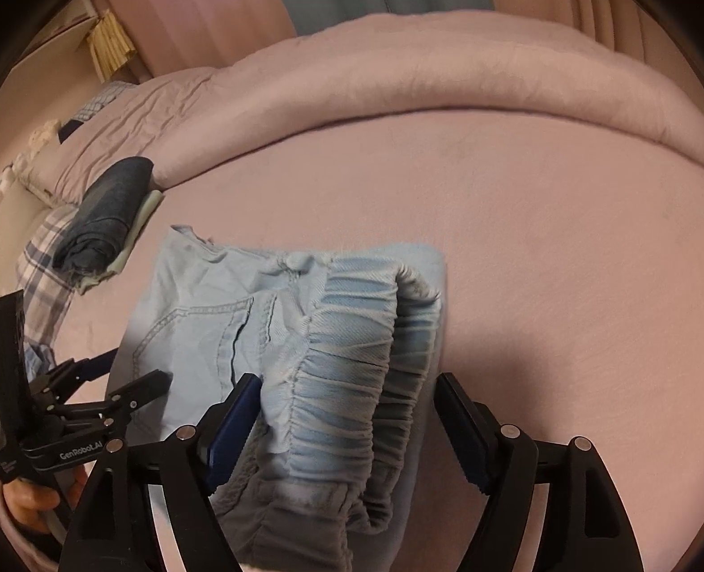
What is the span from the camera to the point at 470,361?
0.385ft

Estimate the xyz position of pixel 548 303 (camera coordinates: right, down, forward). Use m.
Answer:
(0.101, 0.007, 0.118)

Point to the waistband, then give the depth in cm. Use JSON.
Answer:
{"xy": [353, 355], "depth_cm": 8.7}

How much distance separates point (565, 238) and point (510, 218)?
39 mm

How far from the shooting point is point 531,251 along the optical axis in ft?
0.450

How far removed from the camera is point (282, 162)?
0.287m

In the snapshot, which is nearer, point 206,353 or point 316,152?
point 206,353

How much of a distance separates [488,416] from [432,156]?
205 millimetres

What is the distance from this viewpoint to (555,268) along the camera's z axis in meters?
0.127

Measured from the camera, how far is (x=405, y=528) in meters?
0.083

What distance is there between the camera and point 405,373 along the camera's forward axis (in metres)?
0.107

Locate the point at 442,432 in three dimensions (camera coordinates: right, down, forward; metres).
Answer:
(0.039, 0.062, 0.104)

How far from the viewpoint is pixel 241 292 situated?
16.9 centimetres

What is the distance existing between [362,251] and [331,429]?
0.118 m

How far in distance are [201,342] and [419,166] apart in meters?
0.208

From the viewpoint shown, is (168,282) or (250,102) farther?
(250,102)

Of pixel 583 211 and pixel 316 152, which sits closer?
pixel 583 211

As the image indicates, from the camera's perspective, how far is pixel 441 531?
0.078 meters
